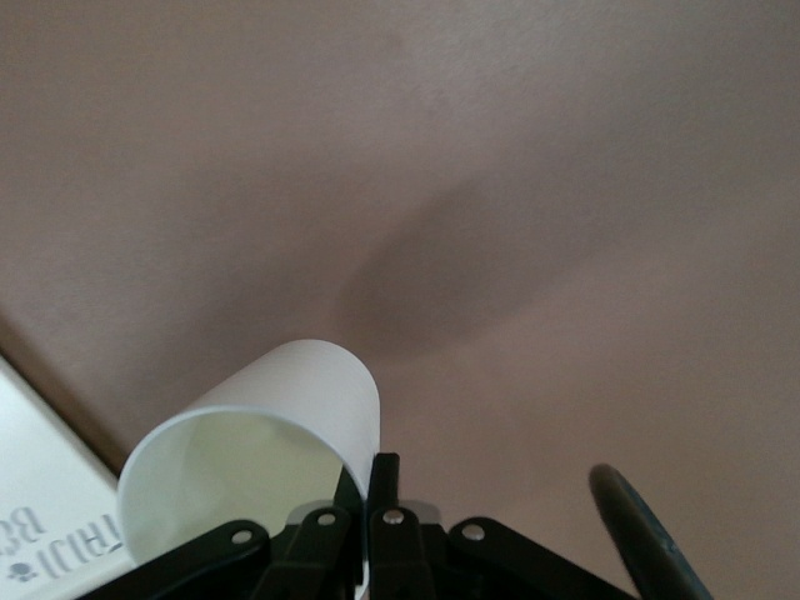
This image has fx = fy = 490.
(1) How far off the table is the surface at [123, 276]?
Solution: 0.000m
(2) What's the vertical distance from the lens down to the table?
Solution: 0.246m
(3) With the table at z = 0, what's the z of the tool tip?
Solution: 0.108m
